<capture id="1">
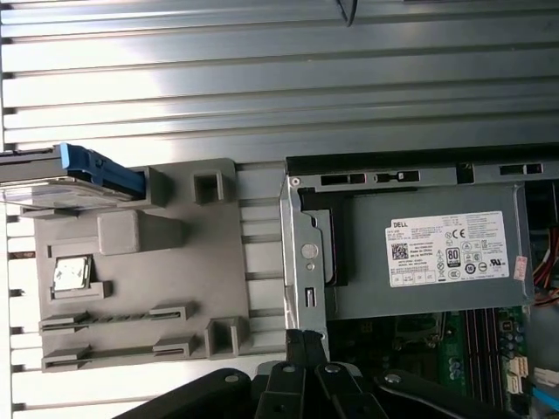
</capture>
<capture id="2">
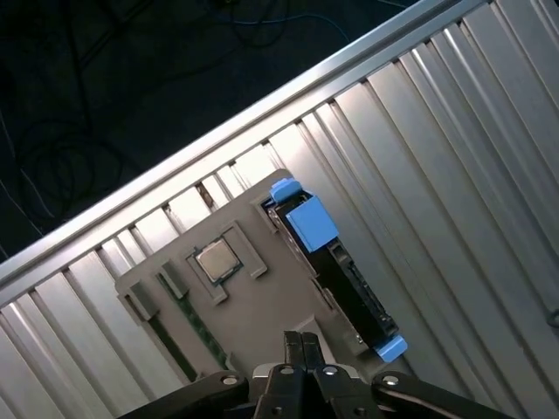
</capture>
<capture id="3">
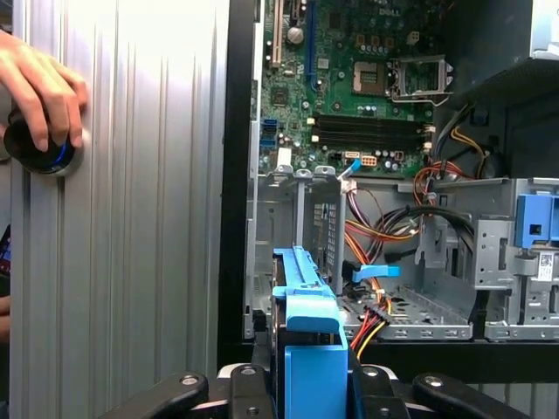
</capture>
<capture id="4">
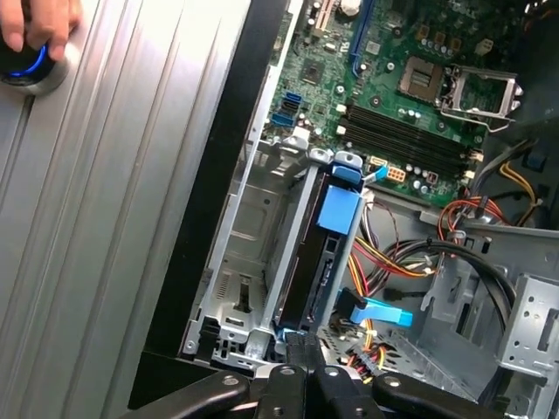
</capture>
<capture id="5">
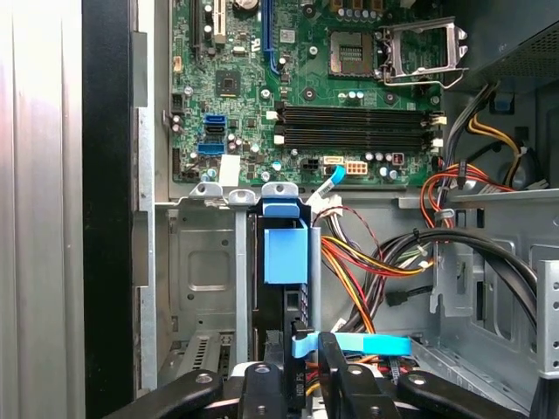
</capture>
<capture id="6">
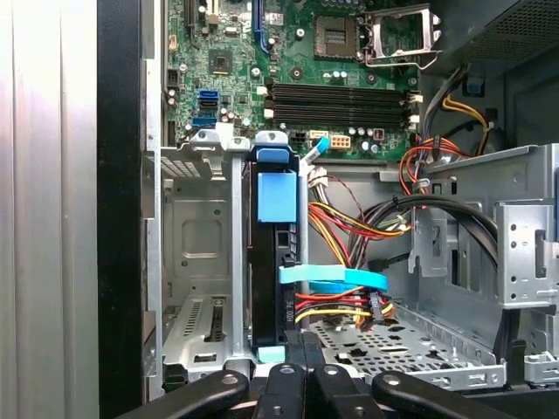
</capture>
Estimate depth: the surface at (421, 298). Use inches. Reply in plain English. Close to 13.7 inches.
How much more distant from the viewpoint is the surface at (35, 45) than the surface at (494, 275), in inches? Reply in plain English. The surface at (35, 45) is 2.6 inches farther back.
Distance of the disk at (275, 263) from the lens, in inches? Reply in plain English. It's roughly 7.3 inches from the lens.
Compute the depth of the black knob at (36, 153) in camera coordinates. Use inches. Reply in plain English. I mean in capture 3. About 14.5 inches from the camera.
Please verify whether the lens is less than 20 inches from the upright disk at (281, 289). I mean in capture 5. Yes.
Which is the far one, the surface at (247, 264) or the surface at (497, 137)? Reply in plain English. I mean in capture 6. The surface at (497, 137) lies farther out.
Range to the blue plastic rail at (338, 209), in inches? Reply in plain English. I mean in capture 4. Approximately 8.3 inches.
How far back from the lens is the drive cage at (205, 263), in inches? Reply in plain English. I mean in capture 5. Depth: 12.2 inches.
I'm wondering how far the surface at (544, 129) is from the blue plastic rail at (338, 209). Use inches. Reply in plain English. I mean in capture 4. Around 10.0 inches.
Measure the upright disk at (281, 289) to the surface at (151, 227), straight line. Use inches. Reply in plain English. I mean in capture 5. approx 2.6 inches
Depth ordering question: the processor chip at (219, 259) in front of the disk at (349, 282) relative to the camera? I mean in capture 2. No.
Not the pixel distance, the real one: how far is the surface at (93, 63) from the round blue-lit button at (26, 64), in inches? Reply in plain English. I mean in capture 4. Close to 2.3 inches.
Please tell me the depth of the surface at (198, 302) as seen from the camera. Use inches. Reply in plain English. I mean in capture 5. Estimated at 12.2 inches.
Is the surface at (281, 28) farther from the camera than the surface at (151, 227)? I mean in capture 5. Yes.
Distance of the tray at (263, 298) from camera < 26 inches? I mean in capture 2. Yes.
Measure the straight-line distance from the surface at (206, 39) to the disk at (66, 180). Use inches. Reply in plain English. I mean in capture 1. Estimated: 9.5 inches.
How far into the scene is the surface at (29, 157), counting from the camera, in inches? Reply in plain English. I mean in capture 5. About 11.7 inches from the camera.
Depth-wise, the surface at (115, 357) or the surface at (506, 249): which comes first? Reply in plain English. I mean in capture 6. The surface at (115, 357) sits closer.
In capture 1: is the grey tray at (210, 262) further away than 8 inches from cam Yes.
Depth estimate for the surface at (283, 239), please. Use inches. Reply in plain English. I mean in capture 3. 17.3 inches from the camera.
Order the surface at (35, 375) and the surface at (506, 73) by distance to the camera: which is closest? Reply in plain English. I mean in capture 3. Closer: the surface at (506, 73)
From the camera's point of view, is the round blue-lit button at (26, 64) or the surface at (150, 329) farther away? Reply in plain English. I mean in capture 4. The round blue-lit button at (26, 64) sits farther back.
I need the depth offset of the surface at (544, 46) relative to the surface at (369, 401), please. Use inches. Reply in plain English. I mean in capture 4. It's 9.4 inches deeper.
